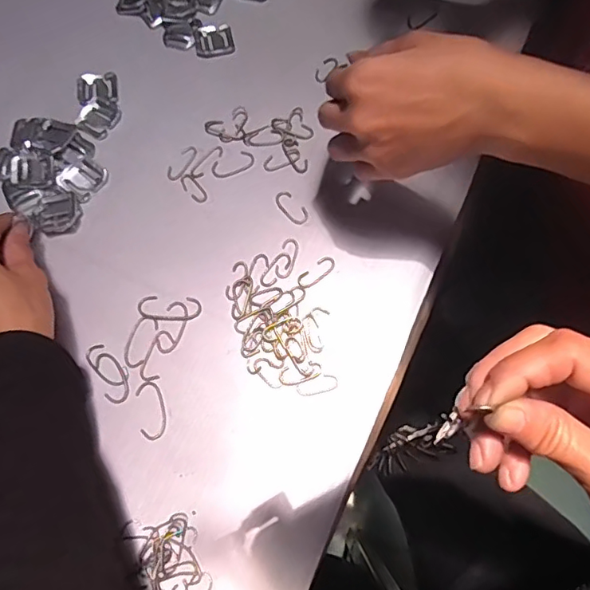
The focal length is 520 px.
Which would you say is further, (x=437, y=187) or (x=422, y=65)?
(x=437, y=187)

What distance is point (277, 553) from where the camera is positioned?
0.34 m

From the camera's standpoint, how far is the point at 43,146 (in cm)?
43.7

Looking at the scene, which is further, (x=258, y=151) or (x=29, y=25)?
(x=29, y=25)

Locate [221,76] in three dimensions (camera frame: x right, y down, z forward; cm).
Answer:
(-6.6, -19.5, 46.3)

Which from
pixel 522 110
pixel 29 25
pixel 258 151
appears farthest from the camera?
pixel 29 25

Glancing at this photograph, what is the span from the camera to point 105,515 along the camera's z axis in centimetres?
33.3

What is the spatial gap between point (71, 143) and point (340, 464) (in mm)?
340

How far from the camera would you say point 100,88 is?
460mm

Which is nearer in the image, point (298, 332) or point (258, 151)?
point (298, 332)

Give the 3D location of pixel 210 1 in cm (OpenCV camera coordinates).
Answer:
(-7.9, -27.4, 48.5)

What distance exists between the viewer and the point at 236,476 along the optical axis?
0.35 metres

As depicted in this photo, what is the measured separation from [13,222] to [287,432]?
0.25m

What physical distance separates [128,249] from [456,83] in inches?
10.67

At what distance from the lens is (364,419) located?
1.194ft

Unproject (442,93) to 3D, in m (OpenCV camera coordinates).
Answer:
(0.076, -0.103, 0.266)

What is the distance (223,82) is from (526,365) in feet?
1.22

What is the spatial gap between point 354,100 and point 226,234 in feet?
0.55

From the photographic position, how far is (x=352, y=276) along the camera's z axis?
1.306 feet

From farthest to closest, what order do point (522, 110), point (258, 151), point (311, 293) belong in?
point (258, 151), point (311, 293), point (522, 110)

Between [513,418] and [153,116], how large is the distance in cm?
38.4

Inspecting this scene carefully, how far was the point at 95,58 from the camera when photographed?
47.1 centimetres

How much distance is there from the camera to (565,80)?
0.24 m
